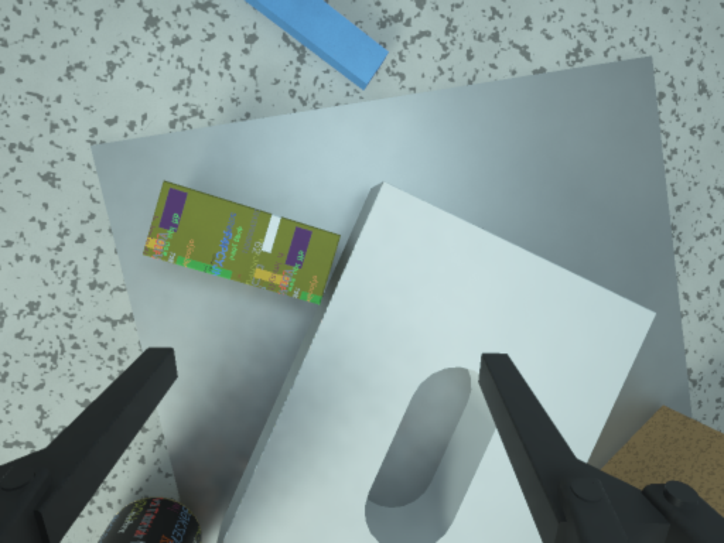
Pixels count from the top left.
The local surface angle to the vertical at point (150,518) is 0°.
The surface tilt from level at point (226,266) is 0°.
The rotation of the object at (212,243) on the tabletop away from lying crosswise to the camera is 17°.
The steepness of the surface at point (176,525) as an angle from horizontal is 90°.
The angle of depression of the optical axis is 80°.
